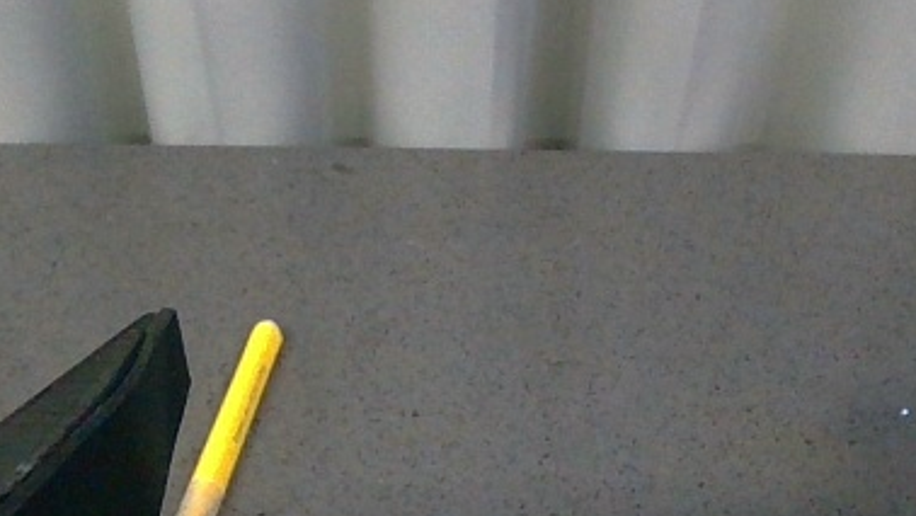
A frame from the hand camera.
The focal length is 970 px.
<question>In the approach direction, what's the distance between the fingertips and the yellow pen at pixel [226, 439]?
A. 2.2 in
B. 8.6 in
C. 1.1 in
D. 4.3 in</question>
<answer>B</answer>
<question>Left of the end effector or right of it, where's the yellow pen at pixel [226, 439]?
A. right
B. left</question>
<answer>B</answer>
